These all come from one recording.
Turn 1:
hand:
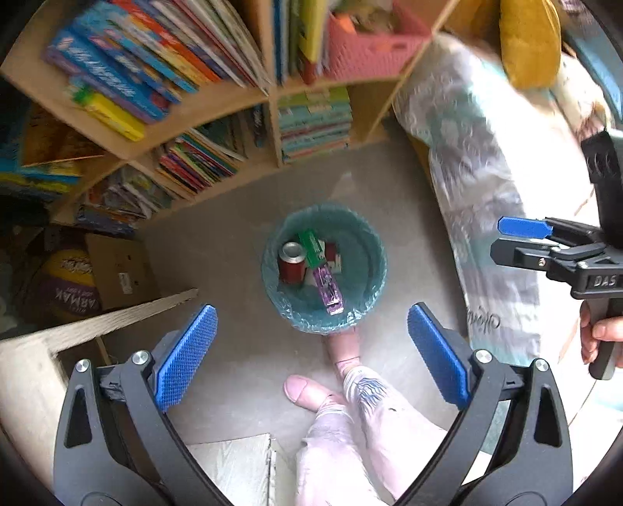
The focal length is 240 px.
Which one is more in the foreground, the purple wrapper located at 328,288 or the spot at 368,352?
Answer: The purple wrapper located at 328,288
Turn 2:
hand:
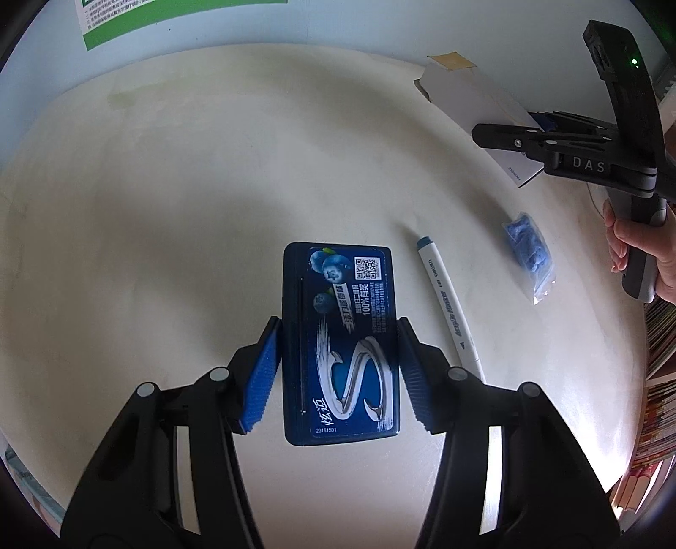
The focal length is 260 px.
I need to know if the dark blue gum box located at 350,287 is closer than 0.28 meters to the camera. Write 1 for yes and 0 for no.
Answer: 1
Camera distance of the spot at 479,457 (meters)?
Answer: 0.042 meters
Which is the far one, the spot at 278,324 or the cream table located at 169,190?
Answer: The cream table located at 169,190
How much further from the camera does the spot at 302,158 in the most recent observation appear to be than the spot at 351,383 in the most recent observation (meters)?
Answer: 0.079 meters
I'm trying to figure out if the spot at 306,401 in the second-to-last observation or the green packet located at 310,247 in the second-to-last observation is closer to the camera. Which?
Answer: The green packet located at 310,247 in the second-to-last observation
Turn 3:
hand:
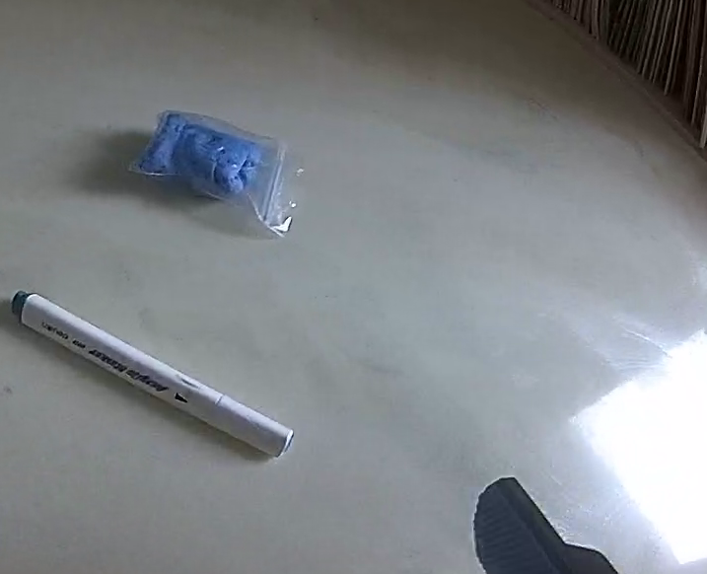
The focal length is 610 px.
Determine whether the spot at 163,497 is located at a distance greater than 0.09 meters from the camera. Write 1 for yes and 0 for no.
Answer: 1
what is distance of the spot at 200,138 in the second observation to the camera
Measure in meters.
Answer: 0.175 meters
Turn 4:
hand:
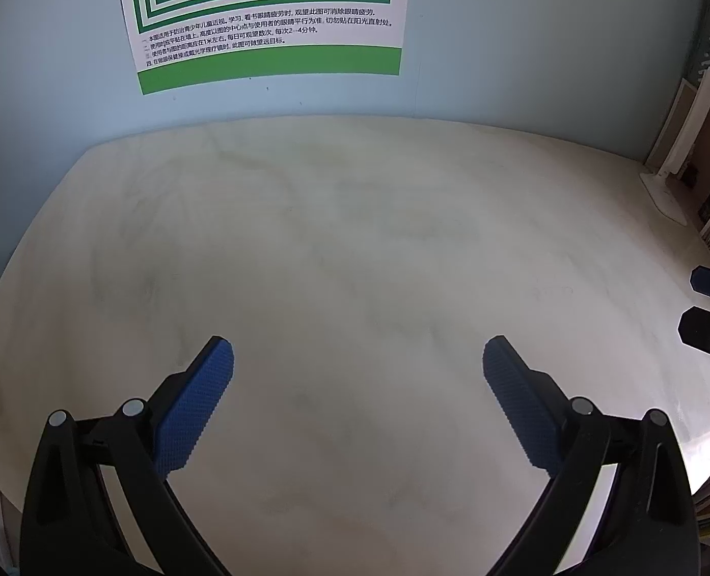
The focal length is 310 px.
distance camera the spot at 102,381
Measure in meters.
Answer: 0.215 meters
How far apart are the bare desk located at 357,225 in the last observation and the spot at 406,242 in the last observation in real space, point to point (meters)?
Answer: 0.056 meters
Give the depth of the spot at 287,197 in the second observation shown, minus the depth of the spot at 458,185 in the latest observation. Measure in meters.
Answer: -0.208 meters
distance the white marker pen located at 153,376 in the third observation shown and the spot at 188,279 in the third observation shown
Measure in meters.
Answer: 0.047 meters
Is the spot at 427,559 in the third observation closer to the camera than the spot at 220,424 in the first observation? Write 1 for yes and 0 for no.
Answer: 1
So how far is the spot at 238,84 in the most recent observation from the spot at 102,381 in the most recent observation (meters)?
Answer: 0.467 meters
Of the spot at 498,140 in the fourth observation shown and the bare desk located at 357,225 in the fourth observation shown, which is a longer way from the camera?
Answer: The spot at 498,140 in the fourth observation shown
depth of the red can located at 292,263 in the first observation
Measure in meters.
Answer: 0.522 meters
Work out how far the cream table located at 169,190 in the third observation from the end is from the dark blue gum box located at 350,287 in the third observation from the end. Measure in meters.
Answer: 0.150 meters
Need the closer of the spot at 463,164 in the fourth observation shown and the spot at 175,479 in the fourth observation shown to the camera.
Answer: The spot at 175,479 in the fourth observation shown
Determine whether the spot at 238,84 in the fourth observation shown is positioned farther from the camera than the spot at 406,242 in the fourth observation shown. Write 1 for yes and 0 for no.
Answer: 1
